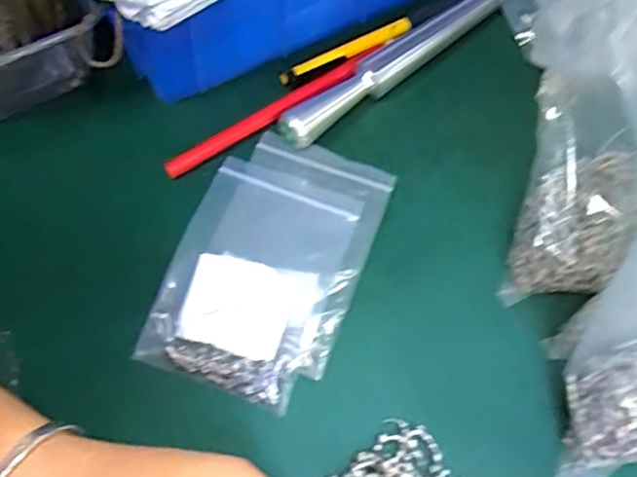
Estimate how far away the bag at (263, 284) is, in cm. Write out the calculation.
Edges: (287, 174), (209, 382)
True size ~ 11.5 cm
Size in pixels = sqrt((287 - 209)**2 + (382 - 174)**2) = 222 px
Focal length ~ 620 px
Distance from the camera = focal length * true size / size in pixels = 620 * 11.5 / 222 = 32.1 cm
